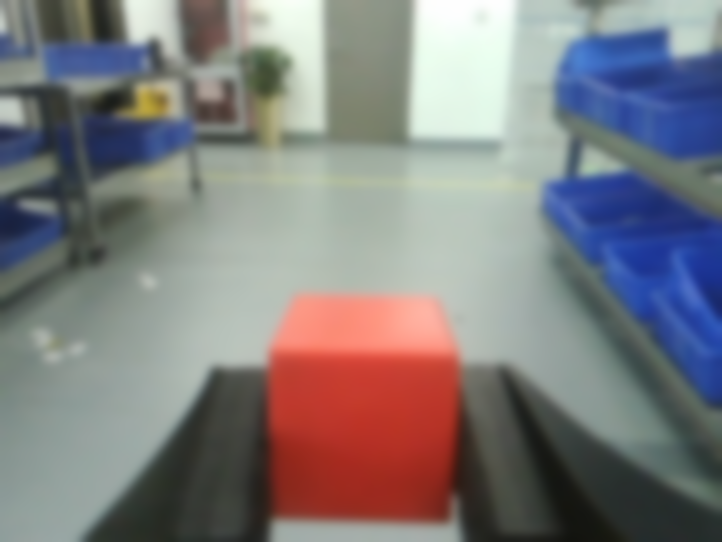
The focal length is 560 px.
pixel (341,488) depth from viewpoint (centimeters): 10.1
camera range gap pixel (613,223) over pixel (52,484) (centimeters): 103.8
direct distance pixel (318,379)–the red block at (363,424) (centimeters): 1.1
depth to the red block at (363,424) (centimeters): 9.6
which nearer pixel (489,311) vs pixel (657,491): pixel (657,491)
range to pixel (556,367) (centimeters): 190.3
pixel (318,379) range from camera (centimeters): 9.5
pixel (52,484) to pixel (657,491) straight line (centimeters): 166.3
